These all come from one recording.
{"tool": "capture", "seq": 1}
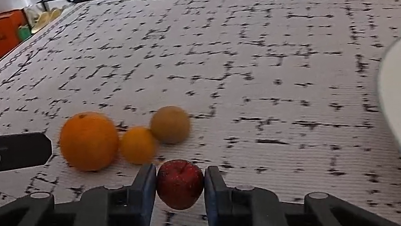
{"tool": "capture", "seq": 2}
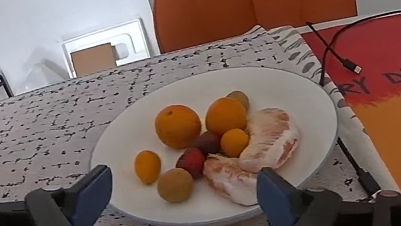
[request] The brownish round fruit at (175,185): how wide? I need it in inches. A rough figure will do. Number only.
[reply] 1
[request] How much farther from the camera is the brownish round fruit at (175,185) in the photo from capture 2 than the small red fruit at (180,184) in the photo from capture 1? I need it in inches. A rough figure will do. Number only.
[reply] 5
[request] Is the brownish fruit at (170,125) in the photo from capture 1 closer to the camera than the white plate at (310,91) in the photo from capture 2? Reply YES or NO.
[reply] YES
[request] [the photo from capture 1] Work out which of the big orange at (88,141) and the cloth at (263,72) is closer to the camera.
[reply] big orange
